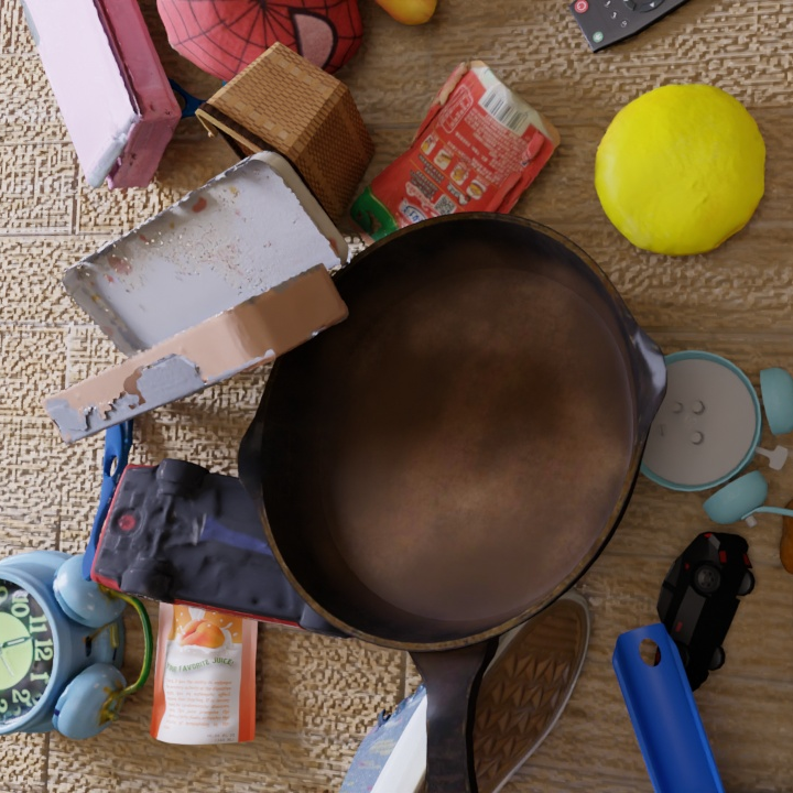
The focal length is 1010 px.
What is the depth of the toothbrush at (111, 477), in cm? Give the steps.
Opposite edges: (117, 424), (89, 578)
Physical span parallel to the image plane ≈ 9.8 cm
Span in pixels = √((117 − 89)² + (578 − 424)²) = 157 px
Distance from the camera = focal length × physical span / span in pixels = 1010 × 9.8 / 157 = 63.0 cm
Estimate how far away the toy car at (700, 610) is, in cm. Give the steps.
Opposite edges: (746, 539), (689, 681)
Physical span parallel to the image plane ≈ 8.2 cm
Span in pixels = √((746 − 689)² + (681 − 539)²) = 153 px
Distance from the camera = focal length × physical span / span in pixels = 1010 × 8.2 / 153 = 54.1 cm
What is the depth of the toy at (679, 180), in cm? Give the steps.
Opposite edges: (594, 169), (765, 169)
Physical span parallel to the image plane ≈ 9.3 cm
Span in pixels = 765 − 594 = 171 px
Distance from the camera = focal length × physical span / span in pixels = 1010 × 9.3 / 171 = 54.9 cm
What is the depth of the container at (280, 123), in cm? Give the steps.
Opposite edges: (198, 117), (355, 228)
Physical span parallel to the image plane ≈ 11.0 cm
Span in pixels = √((355 − 198)² + (228 − 117)²) = 192 px
Distance from the camera = focal length × physical span / span in pixels = 1010 × 11.0 / 192 = 57.9 cm
